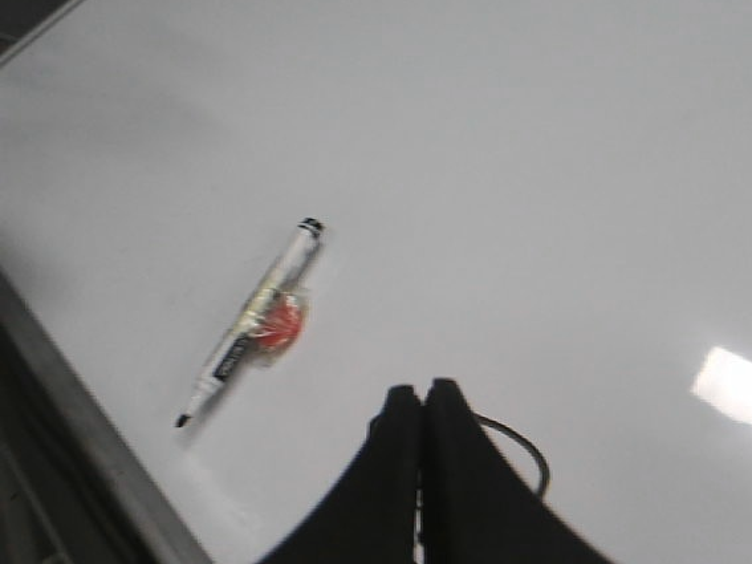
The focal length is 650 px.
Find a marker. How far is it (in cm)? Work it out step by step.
Position in the image: (267, 324)
Edges: (237, 317), (280, 346)
Size in the image = √((280 − 237)² + (346 − 317)²) = 52 px
Real size ≈ 2.9 cm
Distance = focal length × real size / size in the image = 650 × 2.9 / 52 = 36.2 cm
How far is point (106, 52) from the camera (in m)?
0.595
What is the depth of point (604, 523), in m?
0.285
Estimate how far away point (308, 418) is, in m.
0.359
